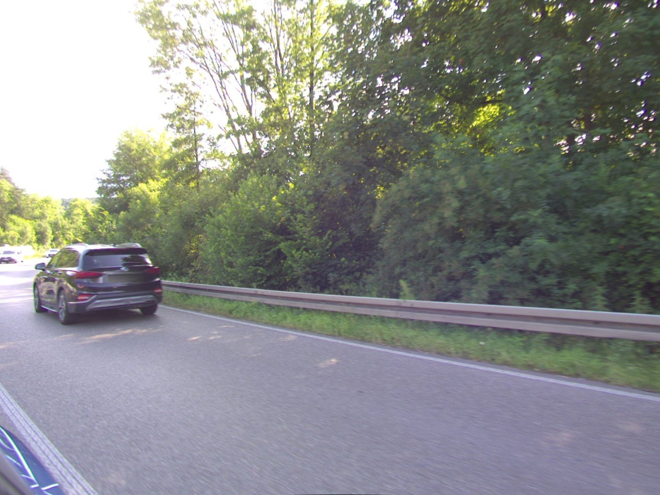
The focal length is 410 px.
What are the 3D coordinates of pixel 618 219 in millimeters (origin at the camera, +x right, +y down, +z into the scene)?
(4564, -436, 6379)

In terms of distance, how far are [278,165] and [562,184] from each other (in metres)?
11.5

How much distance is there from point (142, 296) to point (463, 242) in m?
6.05

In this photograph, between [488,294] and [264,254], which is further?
[264,254]

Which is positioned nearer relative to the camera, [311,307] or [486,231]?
[486,231]

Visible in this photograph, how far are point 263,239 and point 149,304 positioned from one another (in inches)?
179

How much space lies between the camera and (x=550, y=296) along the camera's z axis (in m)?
7.13

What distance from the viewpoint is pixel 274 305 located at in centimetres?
899

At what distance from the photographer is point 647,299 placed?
6657 millimetres

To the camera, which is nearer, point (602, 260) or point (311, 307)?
point (602, 260)

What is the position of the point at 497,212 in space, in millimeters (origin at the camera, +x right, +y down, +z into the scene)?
(2965, -609, 7197)

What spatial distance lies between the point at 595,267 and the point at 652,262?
43.5 inches

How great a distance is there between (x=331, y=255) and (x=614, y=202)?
672 cm

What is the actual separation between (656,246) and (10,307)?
621 inches

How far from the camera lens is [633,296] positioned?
644 centimetres

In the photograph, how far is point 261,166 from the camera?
16339 mm

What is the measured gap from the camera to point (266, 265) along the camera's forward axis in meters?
11.8

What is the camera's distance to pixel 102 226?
3040 centimetres

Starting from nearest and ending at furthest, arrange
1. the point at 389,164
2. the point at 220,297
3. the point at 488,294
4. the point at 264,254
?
the point at 488,294 < the point at 389,164 < the point at 220,297 < the point at 264,254

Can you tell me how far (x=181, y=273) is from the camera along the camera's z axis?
27.1 ft

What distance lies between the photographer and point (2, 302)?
1390cm

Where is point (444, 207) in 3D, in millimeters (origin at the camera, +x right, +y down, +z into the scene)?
(2224, -764, 7930)

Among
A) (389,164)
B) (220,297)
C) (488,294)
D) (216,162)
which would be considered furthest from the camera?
(216,162)
